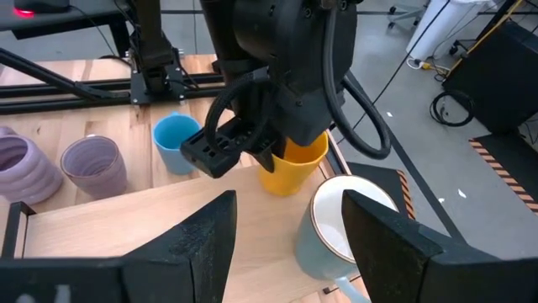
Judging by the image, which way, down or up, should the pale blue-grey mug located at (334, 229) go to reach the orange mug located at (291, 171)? up
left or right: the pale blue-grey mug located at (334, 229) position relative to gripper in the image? right
